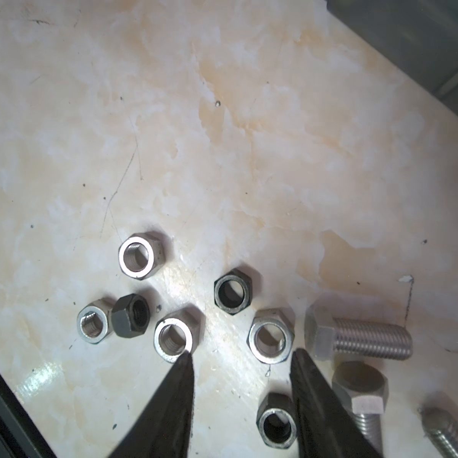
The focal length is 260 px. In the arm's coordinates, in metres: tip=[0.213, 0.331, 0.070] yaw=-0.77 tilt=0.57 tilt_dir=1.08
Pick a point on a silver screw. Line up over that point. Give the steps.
Silver screw: at (454, 444)
Going straight down, the gripper lands at: (254, 324)
Error right in the image ≈ 0.095 m
Error up in the image ≈ -0.047 m
Image right, in the arm's axes = (cos(yaw), sin(yaw)) = (cos(-0.77), sin(-0.77)) = (0.718, -0.696)
Image up, in the arm's axes = (-sin(yaw), cos(yaw)) = (0.696, 0.718)
Move = error right · image right + error up · image up = 0.095 · (0.718, -0.696) + (-0.047) · (0.696, 0.718) = (0.035, -0.100) m
Target = tip + move = (0.213, 0.331) + (0.035, -0.100) = (0.248, 0.231) m
Distance to move = √(0.035² + (-0.100)²) = 0.106 m
Already lined up (within 0.02 m)? 0.106 ≥ 0.02, so no
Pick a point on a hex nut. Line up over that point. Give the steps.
Hex nut: at (131, 310)
Going straight down, the gripper lands at: (254, 324)
Error right in the image ≈ -0.071 m
Error up in the image ≈ 0.005 m
Image right, in the arm's axes = (cos(yaw), sin(yaw)) = (cos(-0.77), sin(-0.77)) = (0.718, -0.696)
Image up, in the arm's axes = (-sin(yaw), cos(yaw)) = (0.696, 0.718)
Move = error right · image right + error up · image up = -0.071 · (0.718, -0.696) + 0.005 · (0.696, 0.718) = (-0.047, 0.053) m
Target = tip + move = (0.213, 0.331) + (-0.047, 0.053) = (0.166, 0.384) m
Distance to move = √((-0.047)² + 0.053²) = 0.071 m
Already lined up (within 0.02 m)? 0.071 ≥ 0.02, so no
